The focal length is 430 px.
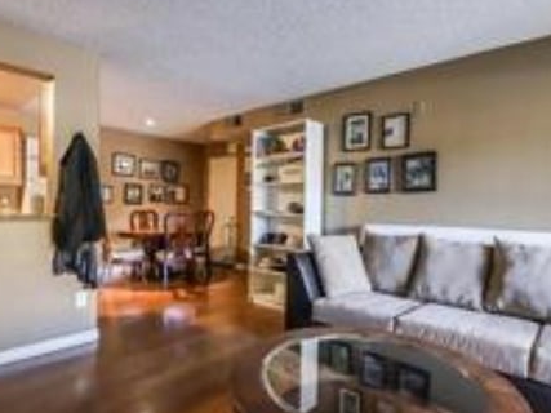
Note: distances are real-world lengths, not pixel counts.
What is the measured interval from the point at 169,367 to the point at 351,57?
9.03ft

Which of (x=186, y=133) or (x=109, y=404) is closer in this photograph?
(x=109, y=404)

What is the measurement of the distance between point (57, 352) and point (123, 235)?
122 inches

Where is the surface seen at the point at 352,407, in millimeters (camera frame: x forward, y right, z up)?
(1602, 281, -728)

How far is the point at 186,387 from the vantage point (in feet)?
8.66

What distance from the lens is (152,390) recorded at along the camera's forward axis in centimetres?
259

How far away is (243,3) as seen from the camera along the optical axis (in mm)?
2635

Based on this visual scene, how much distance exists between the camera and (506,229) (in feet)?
11.3

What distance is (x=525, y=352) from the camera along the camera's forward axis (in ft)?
7.22

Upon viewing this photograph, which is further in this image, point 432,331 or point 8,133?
point 8,133

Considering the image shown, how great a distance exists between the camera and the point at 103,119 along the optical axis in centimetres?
637

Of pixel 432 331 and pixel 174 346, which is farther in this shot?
pixel 174 346

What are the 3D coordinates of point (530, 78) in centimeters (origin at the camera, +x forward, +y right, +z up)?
(331, 195, 98)

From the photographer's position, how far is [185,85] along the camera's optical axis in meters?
4.50

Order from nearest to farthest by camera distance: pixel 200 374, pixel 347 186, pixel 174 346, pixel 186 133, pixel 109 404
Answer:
pixel 109 404, pixel 200 374, pixel 174 346, pixel 347 186, pixel 186 133

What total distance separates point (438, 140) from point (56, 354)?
3.51 meters

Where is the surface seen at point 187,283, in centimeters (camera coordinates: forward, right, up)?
(590, -119, -103)

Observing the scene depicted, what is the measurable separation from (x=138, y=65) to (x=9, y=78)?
134cm

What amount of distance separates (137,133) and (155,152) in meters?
0.49

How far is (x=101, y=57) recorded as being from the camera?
142 inches

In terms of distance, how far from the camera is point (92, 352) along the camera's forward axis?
10.5 feet

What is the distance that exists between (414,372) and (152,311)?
10.3ft

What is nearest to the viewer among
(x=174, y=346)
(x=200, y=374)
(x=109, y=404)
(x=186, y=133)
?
(x=109, y=404)
